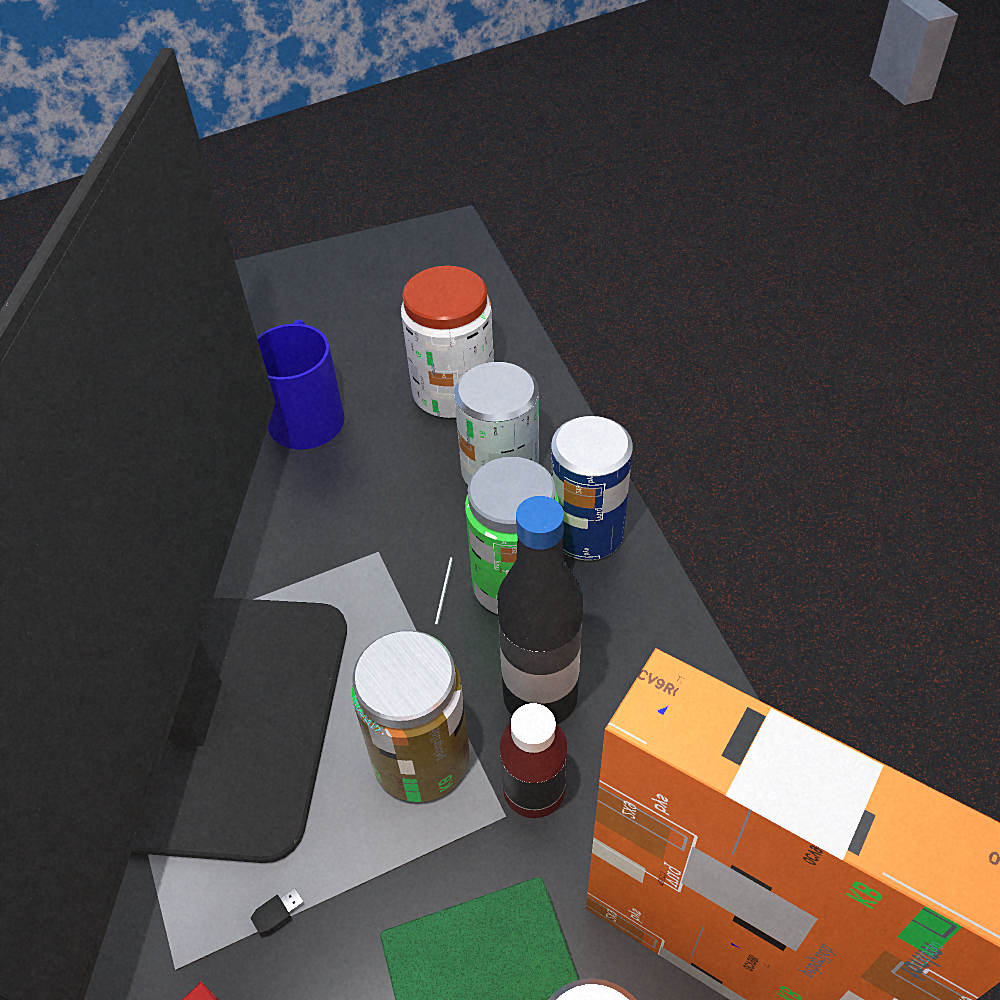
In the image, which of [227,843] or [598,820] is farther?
[227,843]

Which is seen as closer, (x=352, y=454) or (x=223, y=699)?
(x=223, y=699)

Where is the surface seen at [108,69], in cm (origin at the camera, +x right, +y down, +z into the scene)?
(-111.5, -122.6, 285.6)

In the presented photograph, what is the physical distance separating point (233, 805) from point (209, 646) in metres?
0.14

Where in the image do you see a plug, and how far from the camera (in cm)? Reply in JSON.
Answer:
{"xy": [276, 912], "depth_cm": 69.3}

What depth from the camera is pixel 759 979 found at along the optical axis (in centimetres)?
60.2

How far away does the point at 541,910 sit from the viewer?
669 millimetres

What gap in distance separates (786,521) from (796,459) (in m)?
0.18

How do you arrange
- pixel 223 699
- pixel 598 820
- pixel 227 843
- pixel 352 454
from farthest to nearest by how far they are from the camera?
1. pixel 352 454
2. pixel 223 699
3. pixel 227 843
4. pixel 598 820

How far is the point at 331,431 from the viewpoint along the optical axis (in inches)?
38.80

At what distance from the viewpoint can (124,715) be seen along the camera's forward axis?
61.1cm

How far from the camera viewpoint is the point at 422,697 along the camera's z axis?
0.66m

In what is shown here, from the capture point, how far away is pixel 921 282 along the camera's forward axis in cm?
257.4

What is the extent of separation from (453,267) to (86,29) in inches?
93.30

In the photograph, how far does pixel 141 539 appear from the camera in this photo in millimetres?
623

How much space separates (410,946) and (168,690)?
0.23 metres

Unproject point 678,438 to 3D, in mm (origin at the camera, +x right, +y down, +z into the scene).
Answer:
(402, -138, 2257)

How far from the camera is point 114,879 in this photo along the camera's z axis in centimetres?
60.7
